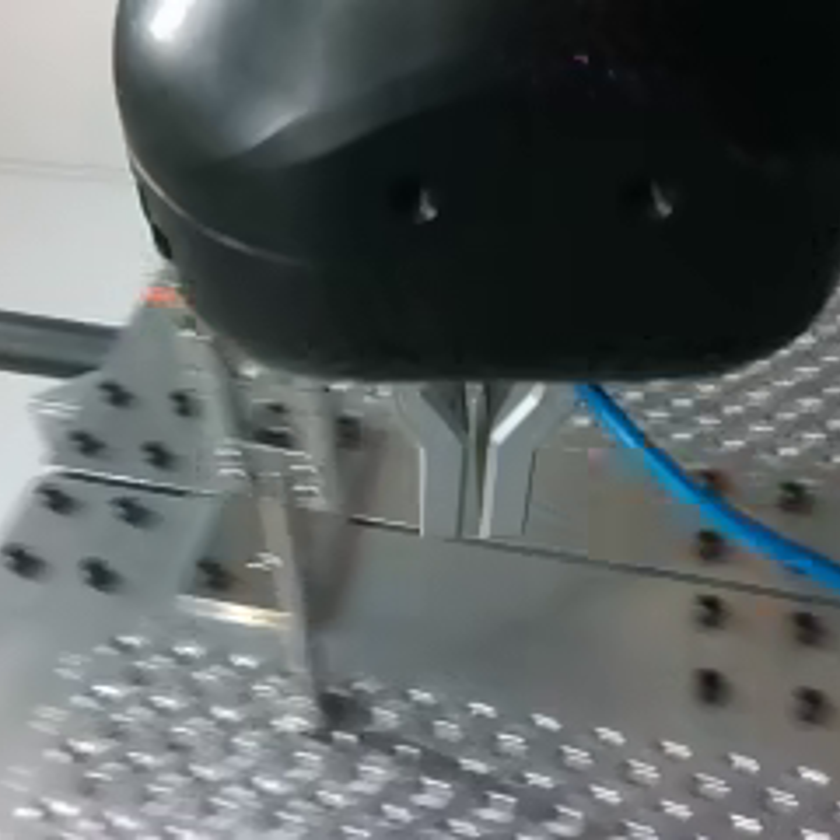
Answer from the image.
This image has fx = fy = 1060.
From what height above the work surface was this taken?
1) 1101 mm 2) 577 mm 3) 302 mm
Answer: 3
